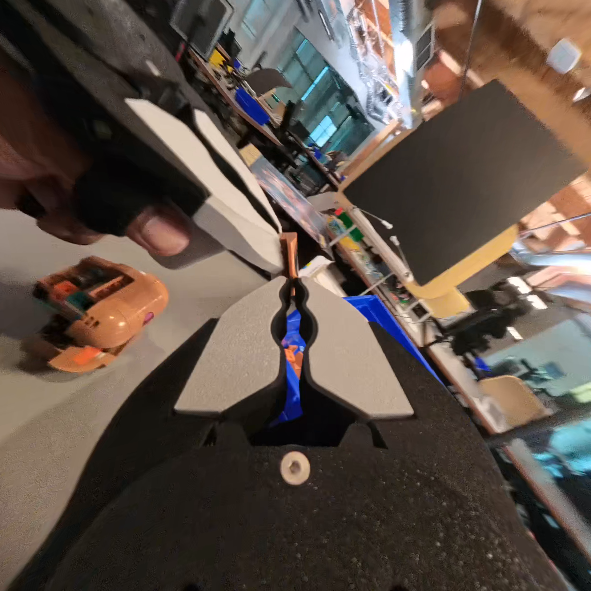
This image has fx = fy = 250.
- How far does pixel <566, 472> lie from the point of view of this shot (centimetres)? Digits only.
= 400.8
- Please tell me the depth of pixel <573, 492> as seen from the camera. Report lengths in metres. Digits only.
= 1.994
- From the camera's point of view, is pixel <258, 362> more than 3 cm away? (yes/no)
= yes
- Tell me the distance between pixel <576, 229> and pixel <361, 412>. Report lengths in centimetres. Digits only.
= 642.7
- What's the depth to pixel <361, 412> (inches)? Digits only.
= 2.5
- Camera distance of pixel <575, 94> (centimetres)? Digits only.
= 299.3
